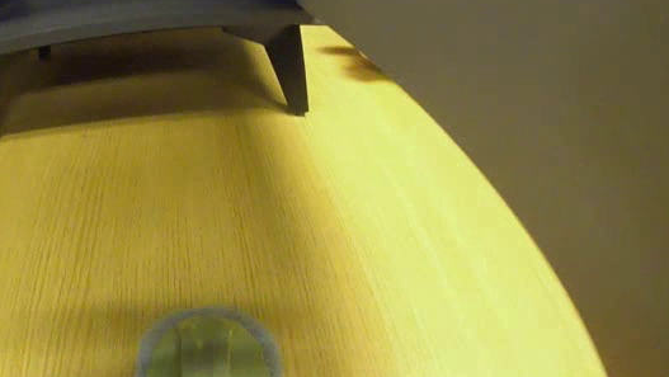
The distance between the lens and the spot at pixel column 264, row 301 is 24.2 cm.
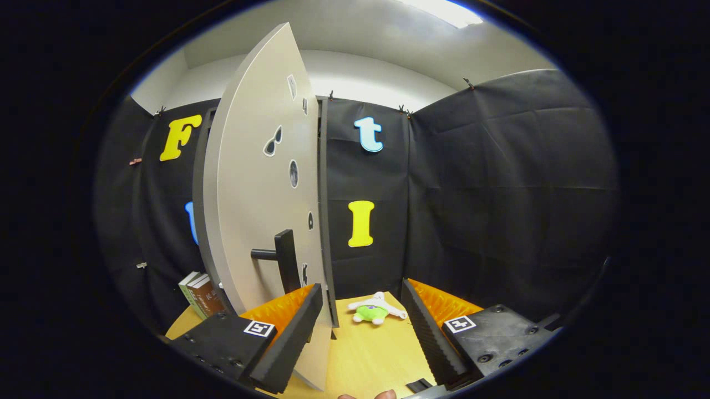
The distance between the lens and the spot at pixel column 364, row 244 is 123.1 cm.
